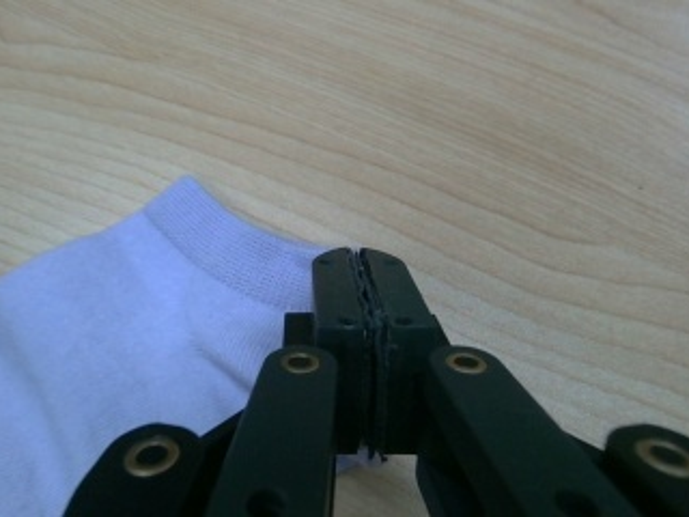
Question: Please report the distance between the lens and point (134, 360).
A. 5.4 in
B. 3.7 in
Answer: B. 3.7 in

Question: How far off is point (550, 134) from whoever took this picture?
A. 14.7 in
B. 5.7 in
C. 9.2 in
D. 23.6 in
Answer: B. 5.7 in

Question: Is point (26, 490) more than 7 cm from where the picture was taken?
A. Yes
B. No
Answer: A. Yes

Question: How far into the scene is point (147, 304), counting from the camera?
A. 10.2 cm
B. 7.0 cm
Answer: A. 10.2 cm

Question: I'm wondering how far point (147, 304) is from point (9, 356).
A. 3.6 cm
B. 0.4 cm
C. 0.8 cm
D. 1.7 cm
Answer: A. 3.6 cm

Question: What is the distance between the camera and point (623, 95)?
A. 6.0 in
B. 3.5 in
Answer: A. 6.0 in

